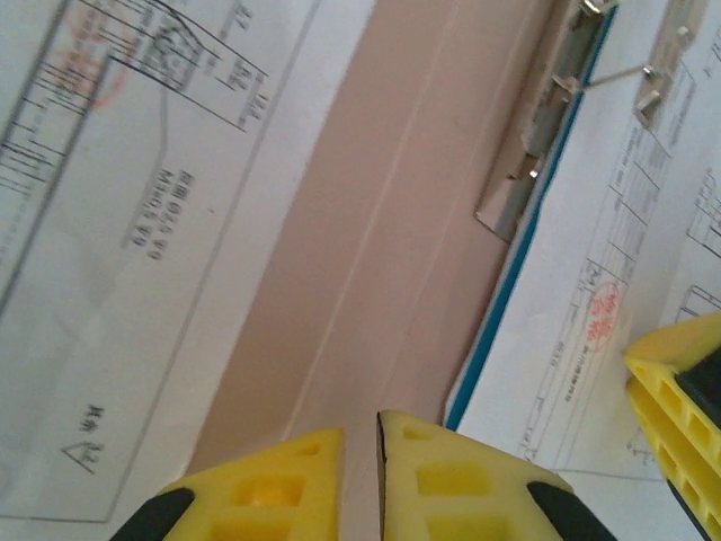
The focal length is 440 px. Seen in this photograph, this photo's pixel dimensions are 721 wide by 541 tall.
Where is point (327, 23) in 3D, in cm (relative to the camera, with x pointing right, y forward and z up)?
(-0.6, 9.3, 5.2)

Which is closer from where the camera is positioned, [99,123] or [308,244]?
[99,123]

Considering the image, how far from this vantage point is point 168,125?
82 millimetres

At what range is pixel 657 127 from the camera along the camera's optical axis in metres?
0.152

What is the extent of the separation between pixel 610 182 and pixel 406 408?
10.0 centimetres

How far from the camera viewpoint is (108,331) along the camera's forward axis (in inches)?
3.23

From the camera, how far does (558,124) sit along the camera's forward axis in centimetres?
12.6

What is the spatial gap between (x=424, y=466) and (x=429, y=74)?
8.7 centimetres

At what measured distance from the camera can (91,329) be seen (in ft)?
0.265

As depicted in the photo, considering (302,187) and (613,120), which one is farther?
(613,120)

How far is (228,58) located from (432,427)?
7.9 cm

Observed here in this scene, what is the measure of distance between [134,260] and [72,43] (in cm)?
3.8

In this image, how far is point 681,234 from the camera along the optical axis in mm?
169

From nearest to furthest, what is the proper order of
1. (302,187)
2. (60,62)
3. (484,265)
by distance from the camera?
(60,62)
(302,187)
(484,265)

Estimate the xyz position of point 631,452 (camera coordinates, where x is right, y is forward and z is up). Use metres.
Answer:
(0.111, 0.176, -0.072)

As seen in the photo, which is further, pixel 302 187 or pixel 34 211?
pixel 302 187

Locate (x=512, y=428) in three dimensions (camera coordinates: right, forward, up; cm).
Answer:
(5.0, 14.1, -5.0)

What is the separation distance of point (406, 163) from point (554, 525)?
0.080 meters

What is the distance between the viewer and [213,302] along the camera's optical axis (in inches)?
3.56

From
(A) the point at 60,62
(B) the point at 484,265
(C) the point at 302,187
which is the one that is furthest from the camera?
(B) the point at 484,265

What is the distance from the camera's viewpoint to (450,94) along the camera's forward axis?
0.362ft

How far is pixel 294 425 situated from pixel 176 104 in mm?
73

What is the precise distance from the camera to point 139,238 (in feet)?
0.270
